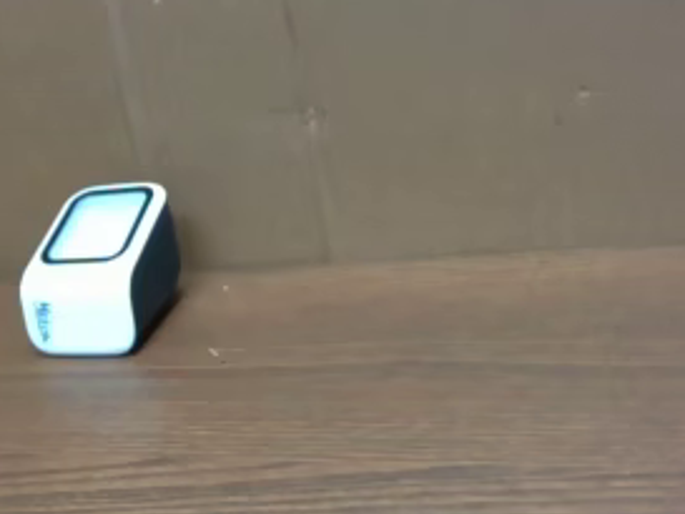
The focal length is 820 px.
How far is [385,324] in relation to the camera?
21.78 inches

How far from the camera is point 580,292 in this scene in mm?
558

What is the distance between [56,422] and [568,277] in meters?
0.359

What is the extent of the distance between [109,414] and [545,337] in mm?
273

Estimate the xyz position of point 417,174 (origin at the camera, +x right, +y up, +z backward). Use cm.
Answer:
(5.5, 6.2, -62.7)

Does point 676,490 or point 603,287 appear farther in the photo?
point 603,287

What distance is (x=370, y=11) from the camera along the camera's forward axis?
23.07 inches

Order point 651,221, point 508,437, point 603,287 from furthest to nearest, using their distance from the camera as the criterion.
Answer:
1. point 651,221
2. point 603,287
3. point 508,437

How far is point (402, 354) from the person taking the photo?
0.514 m

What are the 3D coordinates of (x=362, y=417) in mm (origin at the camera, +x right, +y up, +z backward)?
(10, -90, -454)

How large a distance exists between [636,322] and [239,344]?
25.3 centimetres

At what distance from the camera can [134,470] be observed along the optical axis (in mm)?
434

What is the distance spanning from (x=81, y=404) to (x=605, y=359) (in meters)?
0.321

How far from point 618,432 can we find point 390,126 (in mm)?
291

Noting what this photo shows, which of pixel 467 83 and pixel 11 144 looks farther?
pixel 11 144

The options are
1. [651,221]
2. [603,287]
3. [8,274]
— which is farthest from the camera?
[8,274]

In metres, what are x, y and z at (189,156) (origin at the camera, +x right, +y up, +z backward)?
(-0.126, 0.081, -0.659)

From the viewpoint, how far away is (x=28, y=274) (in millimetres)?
564

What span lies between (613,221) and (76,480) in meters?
0.412

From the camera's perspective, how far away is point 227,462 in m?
0.432

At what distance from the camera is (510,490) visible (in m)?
0.385

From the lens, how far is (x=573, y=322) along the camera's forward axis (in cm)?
52.3

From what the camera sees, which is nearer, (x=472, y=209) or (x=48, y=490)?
(x=48, y=490)
